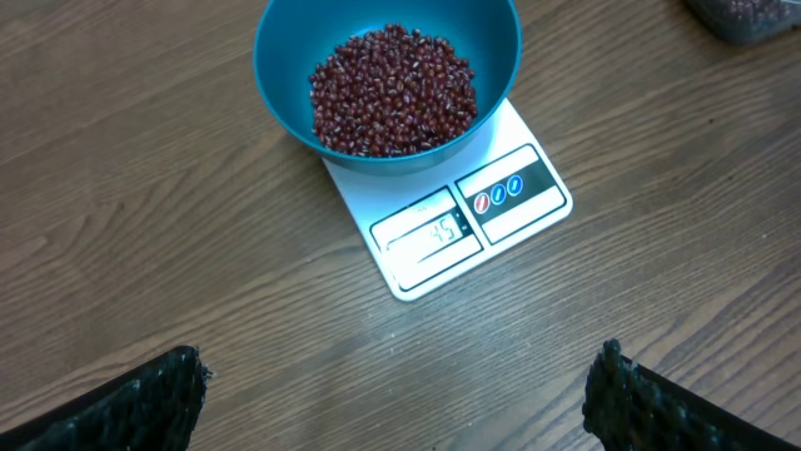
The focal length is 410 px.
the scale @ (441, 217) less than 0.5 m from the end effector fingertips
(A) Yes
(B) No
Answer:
A
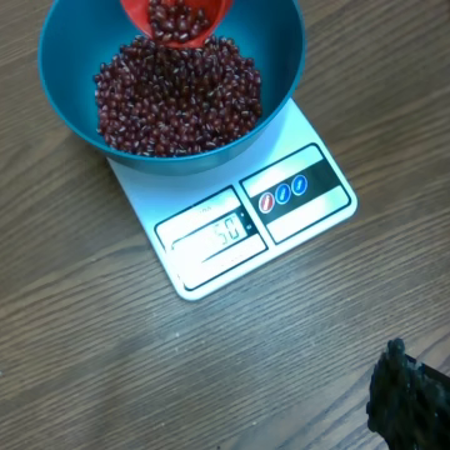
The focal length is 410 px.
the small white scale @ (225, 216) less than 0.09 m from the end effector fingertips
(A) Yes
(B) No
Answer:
B
